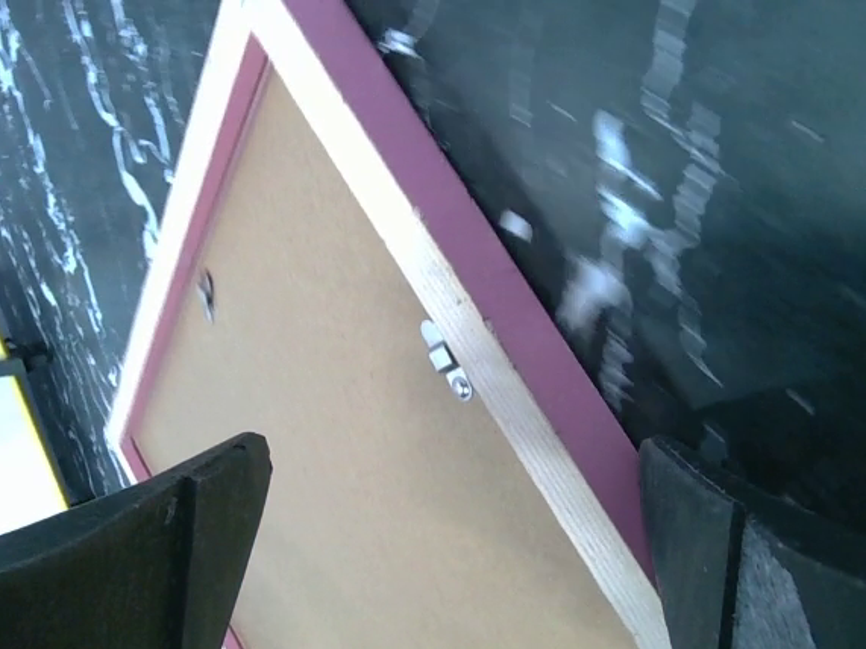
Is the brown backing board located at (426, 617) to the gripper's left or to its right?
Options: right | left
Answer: left
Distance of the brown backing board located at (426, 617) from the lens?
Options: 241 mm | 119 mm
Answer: 241 mm
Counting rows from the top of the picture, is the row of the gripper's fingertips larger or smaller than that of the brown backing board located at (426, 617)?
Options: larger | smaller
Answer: smaller
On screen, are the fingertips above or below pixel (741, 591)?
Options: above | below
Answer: above
